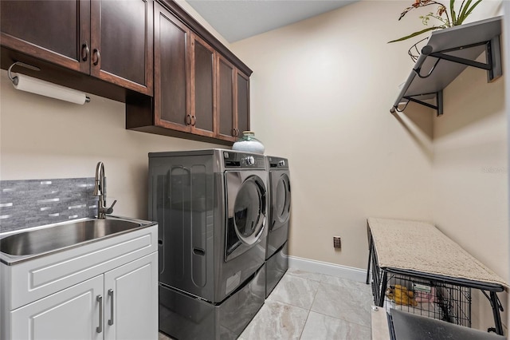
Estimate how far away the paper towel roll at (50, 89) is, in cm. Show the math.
Opposite edges: (13, 79), (88, 100)
True span ≈ 42.0 cm
Span in pixels = √((88 − 13)² + (100 − 79)²) = 78 px
Focal length ≈ 210 px
Distance = focal length × true span / span in pixels = 210 × 42.0 / 78 = 113.1 cm
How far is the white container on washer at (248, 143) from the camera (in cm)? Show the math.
Opposite edges: (232, 145), (264, 150)
True span ≈ 33.9 cm
Span in pixels = √((264 − 232)² + (150 − 145)²) = 32 px
Distance = focal length × true span / span in pixels = 210 × 33.9 / 32 = 222.5 cm
